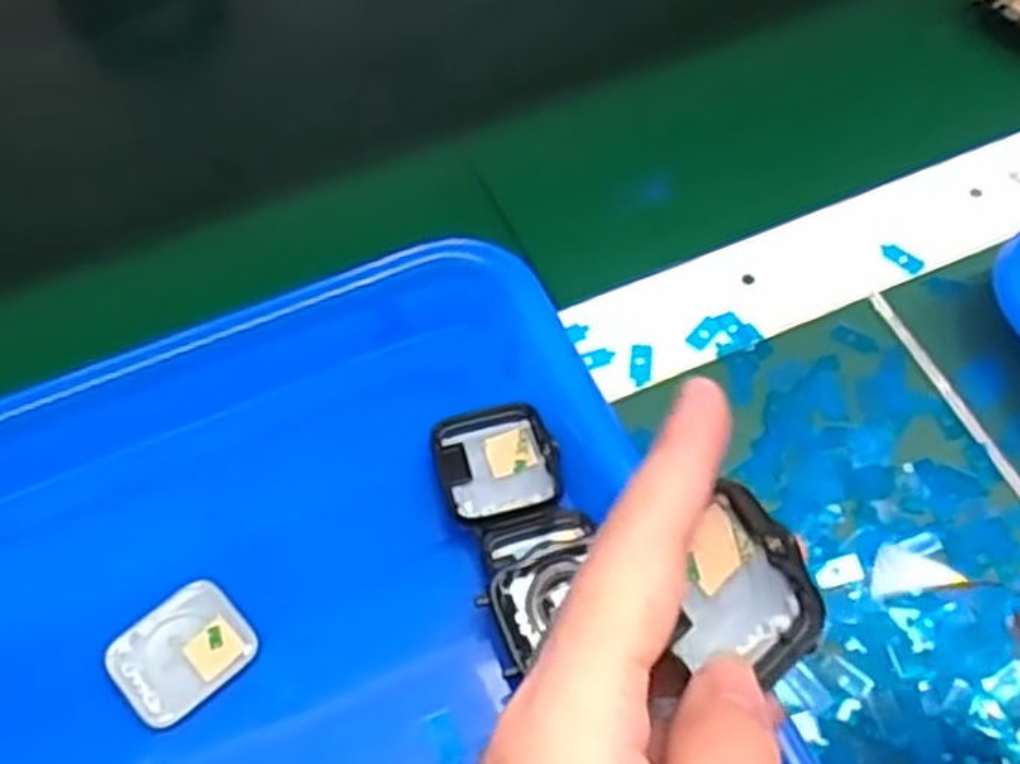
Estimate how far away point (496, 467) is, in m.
0.328
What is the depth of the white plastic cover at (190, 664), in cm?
31.1
